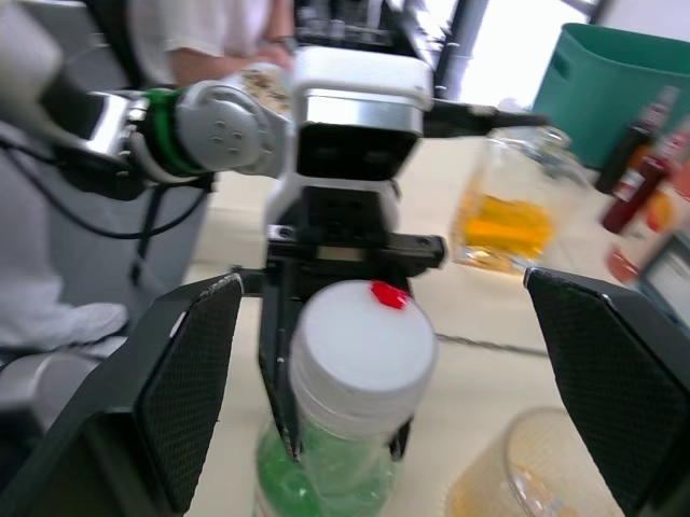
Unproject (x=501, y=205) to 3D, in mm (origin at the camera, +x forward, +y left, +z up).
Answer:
(382, -142, 45)

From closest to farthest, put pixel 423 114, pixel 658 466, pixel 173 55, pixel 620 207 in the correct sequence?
pixel 658 466 → pixel 423 114 → pixel 620 207 → pixel 173 55

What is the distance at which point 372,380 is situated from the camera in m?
0.105

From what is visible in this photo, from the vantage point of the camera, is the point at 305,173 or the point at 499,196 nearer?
the point at 305,173

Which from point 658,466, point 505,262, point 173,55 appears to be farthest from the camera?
point 173,55

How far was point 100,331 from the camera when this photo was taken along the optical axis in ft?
3.423

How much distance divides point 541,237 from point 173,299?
381 millimetres

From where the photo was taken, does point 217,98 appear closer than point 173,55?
Yes

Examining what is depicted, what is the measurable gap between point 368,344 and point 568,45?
627mm

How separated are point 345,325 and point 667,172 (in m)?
0.492

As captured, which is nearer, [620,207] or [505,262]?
[505,262]

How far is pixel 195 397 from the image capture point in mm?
72

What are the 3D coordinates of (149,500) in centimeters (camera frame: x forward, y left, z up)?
(6.3, 2.9, -3.7)

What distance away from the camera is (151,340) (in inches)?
2.61

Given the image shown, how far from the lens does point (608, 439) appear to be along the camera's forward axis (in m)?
0.072

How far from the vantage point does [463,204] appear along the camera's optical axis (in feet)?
1.372

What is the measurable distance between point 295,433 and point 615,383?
0.316 feet

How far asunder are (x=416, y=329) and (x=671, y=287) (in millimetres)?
368

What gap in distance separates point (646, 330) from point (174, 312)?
0.078 metres

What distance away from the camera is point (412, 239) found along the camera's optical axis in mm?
179

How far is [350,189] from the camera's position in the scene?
7.07 inches

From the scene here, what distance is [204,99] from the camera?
251mm

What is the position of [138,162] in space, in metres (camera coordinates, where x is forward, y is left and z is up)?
(0.287, 0.141, 0.064)
